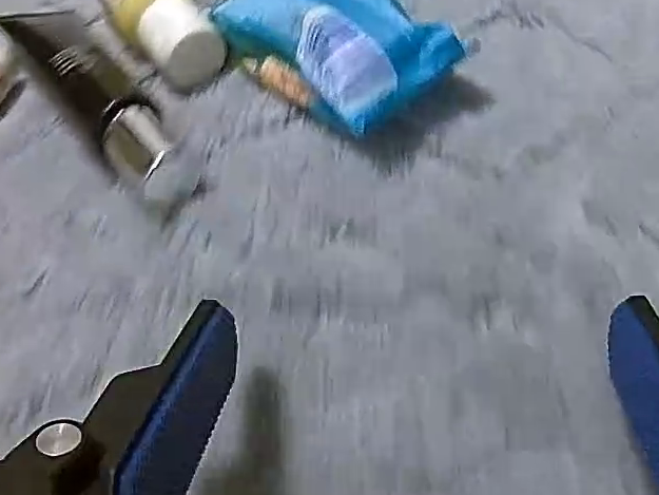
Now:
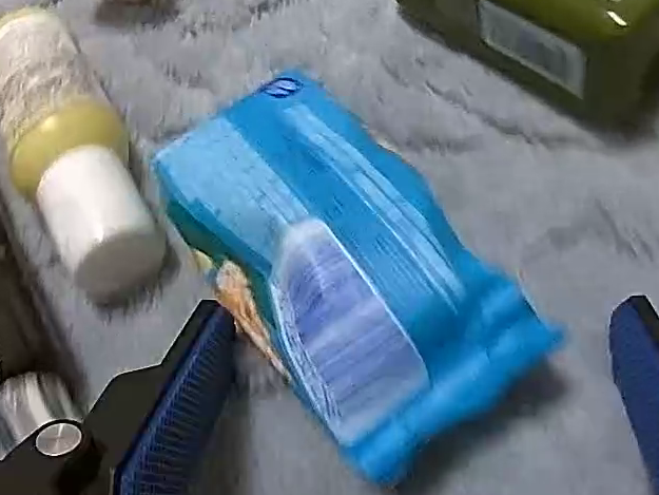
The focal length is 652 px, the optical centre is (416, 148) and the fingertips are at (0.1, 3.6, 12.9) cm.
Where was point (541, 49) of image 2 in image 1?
out of view
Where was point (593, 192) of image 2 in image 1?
out of view
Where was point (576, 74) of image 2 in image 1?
out of view
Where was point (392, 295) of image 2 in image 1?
[372, 35]
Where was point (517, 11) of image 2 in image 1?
out of view
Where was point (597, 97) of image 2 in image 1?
out of view
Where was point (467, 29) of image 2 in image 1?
out of view
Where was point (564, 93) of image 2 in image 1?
out of view
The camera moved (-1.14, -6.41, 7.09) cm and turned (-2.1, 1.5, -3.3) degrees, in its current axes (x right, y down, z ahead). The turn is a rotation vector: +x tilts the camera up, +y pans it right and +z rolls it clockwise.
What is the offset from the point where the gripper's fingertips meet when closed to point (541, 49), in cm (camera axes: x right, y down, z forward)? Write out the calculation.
Same point in image 1: out of view, so can't triangulate
Depth by eye ≈ 14.0 cm
Right of the camera = (x − centre x) × depth / focal length = (541 − 416) × 14.0 / 652 = 2.7 cm
Down from the camera = (y − centre y) × depth / focal length = (49 − 148) × 14.0 / 652 = -2.1 cm
From the fingertips = (right, down, depth) − fingertips = (2.7, -2.1, 14.0) − (0.1, 3.6, 12.9) = (2.6, -5.7, 1.1) cm
Is that point where the fingertips would close? no
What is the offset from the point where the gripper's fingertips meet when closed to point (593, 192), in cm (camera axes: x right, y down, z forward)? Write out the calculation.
Same point in image 1: out of view, so can't triangulate
Depth by eye ≈ 13.4 cm
Right of the camera = (x − centre x) × depth / focal length = (593 − 416) × 13.4 / 652 = 3.6 cm
Down from the camera = (y − centre y) × depth / focal length = (192 − 148) × 13.4 / 652 = 0.9 cm
From the fingertips = (right, down, depth) − fingertips = (3.6, 0.9, 13.4) − (0.1, 3.6, 12.9) = (3.5, -2.7, 0.5) cm
Is that point where the fingertips would close? no
